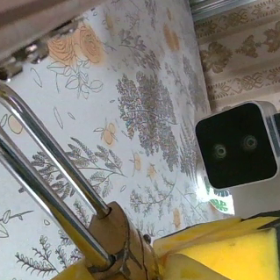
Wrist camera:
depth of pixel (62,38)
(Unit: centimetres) Approximately 21.5 centimetres
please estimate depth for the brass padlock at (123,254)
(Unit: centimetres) Approximately 7.8 centimetres
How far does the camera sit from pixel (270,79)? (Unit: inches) Approximately 26.4 inches
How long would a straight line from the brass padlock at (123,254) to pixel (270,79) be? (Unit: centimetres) Approximately 66.3 centimetres
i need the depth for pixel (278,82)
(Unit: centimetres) Approximately 66.3 centimetres
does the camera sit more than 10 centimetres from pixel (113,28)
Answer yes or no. Yes
